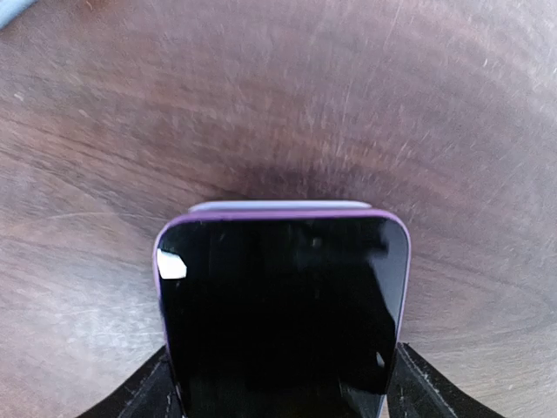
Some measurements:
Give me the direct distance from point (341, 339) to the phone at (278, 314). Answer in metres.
0.022
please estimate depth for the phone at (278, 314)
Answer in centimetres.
8.2
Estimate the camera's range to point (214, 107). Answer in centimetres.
10.4
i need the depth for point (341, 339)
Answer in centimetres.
8.5
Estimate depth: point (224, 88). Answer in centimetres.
10.5
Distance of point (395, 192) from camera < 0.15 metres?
Yep
